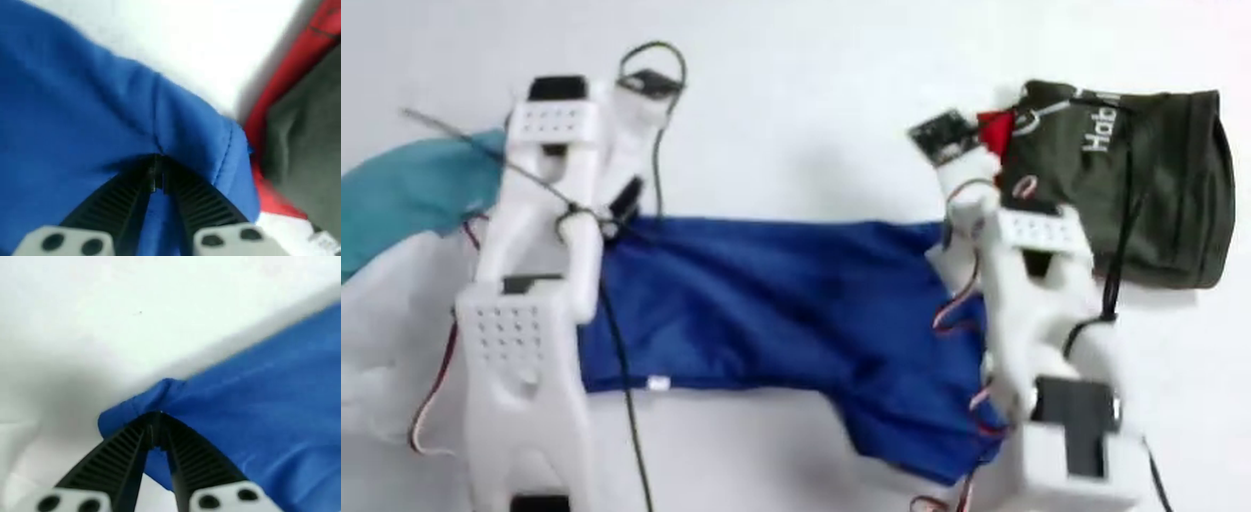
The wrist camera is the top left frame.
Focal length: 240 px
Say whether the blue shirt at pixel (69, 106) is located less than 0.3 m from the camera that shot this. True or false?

true

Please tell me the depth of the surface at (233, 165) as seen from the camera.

The depth is 0.121 m.

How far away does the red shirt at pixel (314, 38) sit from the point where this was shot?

It's roughly 0.109 m from the lens.

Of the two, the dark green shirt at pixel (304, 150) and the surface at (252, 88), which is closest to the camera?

Should be the dark green shirt at pixel (304, 150).

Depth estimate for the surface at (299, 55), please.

It's roughly 0.113 m from the lens.

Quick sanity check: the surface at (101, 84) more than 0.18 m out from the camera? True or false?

false

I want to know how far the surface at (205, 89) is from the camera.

I'd estimate 0.121 m.

